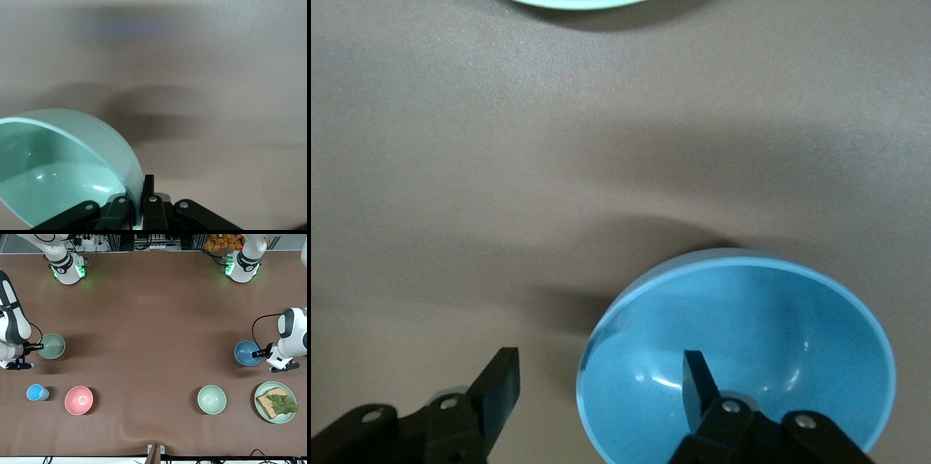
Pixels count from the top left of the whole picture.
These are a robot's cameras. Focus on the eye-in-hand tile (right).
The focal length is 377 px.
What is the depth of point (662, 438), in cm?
20.2
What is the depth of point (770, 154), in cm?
18.0
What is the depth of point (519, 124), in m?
0.182
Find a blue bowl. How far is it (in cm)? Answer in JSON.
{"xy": [766, 338], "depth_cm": 20.5}
